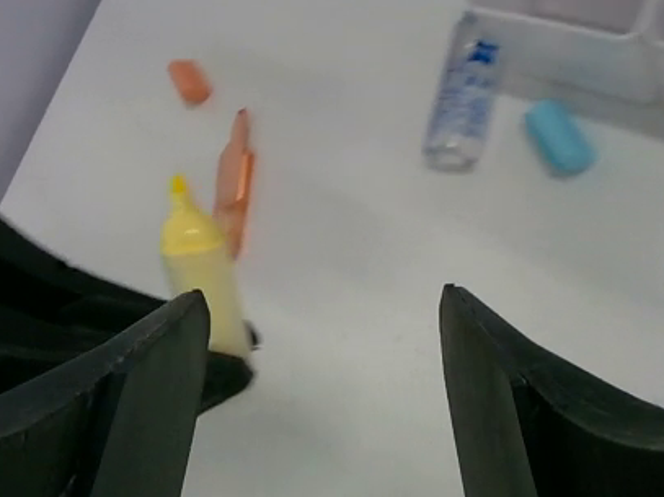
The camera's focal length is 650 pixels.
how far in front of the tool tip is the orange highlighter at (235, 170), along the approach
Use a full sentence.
Measured along the approach axis, the fingertips are short of the orange highlighter at (235, 170) by 24.6 centimetres.
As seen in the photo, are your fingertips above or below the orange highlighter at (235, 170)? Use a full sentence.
In the photo, the fingertips are below the orange highlighter at (235, 170).
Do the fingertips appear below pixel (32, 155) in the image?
Yes.
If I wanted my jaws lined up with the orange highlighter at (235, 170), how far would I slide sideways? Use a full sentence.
The lateral shift required before the jaws line up with the orange highlighter at (235, 170) is 7.3 centimetres left.
